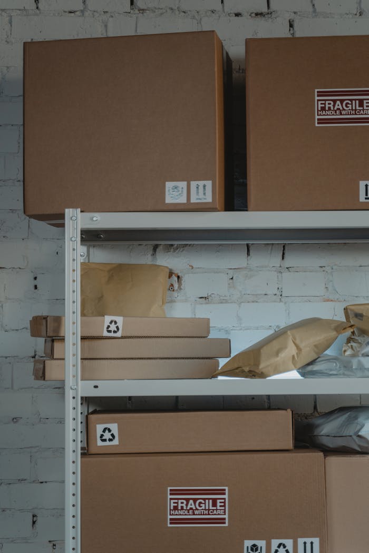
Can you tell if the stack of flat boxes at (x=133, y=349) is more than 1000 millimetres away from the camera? Yep
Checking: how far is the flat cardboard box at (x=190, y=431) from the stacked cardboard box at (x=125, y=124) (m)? 0.737 metres
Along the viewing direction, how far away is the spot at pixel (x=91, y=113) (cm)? 195.9 centimetres
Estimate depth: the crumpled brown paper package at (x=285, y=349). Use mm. 1962 millimetres
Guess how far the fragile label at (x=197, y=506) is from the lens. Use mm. 1946 millimetres
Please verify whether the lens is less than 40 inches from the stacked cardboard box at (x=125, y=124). Nope
